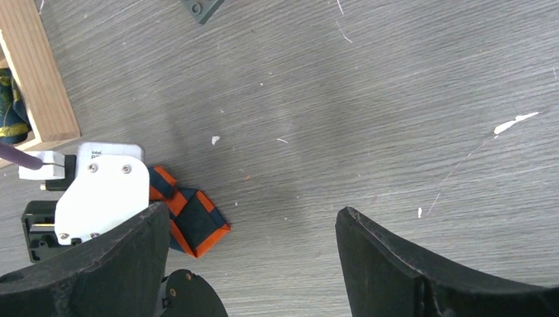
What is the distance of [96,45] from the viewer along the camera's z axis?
0.352 meters

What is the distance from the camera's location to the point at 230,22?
0.303 metres

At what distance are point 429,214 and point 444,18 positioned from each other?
142 mm

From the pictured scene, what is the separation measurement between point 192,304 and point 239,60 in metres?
0.205

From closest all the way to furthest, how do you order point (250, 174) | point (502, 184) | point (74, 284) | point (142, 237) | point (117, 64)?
point (74, 284), point (142, 237), point (502, 184), point (250, 174), point (117, 64)

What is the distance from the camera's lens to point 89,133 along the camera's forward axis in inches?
14.85

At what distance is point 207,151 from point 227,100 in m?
0.052

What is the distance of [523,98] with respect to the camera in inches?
9.75

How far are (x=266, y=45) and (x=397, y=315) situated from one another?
250mm

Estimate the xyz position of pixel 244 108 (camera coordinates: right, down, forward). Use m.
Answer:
(-0.031, -0.044, 0.313)

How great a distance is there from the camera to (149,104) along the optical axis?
345mm

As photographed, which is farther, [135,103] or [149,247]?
[135,103]

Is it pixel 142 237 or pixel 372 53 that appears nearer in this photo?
pixel 142 237

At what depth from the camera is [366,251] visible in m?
0.110

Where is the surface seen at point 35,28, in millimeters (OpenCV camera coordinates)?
(-254, -135, 360)

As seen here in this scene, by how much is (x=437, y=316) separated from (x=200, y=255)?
11.95 inches

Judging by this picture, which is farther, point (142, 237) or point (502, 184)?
point (502, 184)

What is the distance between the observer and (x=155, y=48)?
1.085 ft

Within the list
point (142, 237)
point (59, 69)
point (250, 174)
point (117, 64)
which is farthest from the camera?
point (59, 69)

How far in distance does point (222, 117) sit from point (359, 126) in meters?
0.121

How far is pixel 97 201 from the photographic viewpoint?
203mm

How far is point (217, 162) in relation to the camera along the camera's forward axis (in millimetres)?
332

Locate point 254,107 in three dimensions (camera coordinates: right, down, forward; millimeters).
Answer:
(-22, -44, 310)
